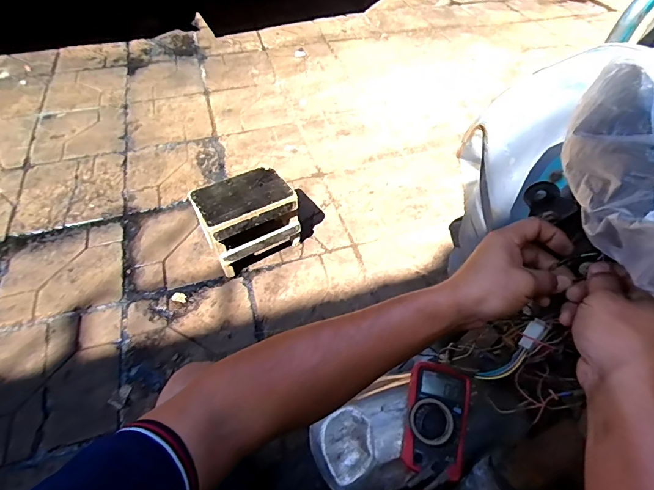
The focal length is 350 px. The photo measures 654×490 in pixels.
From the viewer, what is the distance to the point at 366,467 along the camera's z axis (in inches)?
18.47

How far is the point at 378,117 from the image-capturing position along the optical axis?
1.827 metres

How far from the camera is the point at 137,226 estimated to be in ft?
4.485

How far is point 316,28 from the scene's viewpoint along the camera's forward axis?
238.1cm

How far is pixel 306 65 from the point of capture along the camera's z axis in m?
2.150

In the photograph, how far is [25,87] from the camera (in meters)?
1.952

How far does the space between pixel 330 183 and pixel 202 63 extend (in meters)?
1.264

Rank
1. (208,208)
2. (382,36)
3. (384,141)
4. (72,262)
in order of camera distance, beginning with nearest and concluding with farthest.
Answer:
(208,208) < (72,262) < (384,141) < (382,36)

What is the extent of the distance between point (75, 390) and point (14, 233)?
70.5 centimetres

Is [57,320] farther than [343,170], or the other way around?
[343,170]

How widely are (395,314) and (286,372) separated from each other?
0.363 ft

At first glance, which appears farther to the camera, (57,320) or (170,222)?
(170,222)

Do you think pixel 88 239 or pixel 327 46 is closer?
pixel 88 239

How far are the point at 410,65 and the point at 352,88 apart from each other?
1.434 ft

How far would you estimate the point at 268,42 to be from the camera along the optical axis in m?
2.327

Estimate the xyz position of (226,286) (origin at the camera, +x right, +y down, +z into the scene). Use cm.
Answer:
(-34.6, 14.2, 121.7)

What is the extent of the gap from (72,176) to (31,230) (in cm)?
28.6

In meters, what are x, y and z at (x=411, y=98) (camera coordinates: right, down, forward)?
(0.460, -0.795, 1.918)

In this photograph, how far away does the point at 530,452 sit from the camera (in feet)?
1.396

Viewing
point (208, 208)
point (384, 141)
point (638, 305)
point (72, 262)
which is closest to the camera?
point (638, 305)

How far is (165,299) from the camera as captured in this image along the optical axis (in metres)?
1.187

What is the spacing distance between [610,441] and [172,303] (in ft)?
3.848

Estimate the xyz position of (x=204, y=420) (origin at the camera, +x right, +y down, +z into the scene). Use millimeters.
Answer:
(-96, 138, 278)
